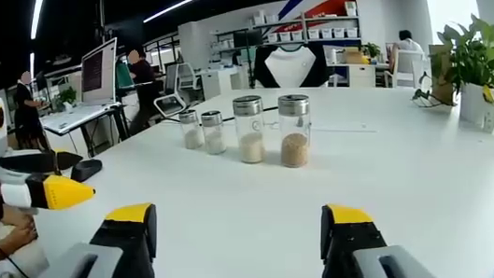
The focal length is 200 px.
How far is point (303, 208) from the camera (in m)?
0.24
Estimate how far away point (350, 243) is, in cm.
6.1
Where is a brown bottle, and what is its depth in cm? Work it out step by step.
Position in the image: (293, 132)
Edges: (281, 131), (309, 130)
Apparent span = √((309 − 281)² + (131 − 130)²) = 28 px
Real span ≈ 5.0 cm
Depth = focal length × real span / apparent span = 200 × 5.0 / 28 = 35.7 cm
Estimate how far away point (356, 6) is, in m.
3.65
